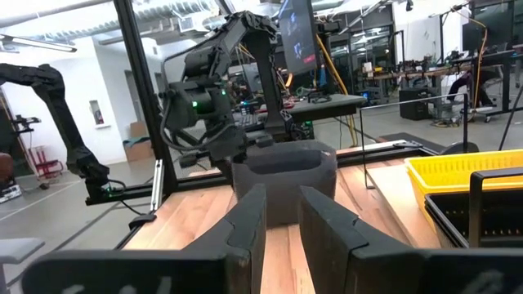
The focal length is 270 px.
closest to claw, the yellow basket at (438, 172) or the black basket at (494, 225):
The black basket
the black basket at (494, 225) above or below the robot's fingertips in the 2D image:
Below
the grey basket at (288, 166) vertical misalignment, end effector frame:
16cm down
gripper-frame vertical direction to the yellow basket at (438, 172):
Down
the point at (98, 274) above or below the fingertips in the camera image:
Below
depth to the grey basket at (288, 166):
52cm
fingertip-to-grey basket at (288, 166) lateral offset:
4cm to the right
